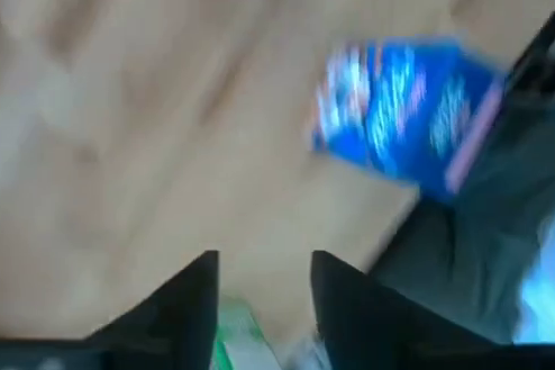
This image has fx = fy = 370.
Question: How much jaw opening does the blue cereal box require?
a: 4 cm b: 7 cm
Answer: b: 7 cm

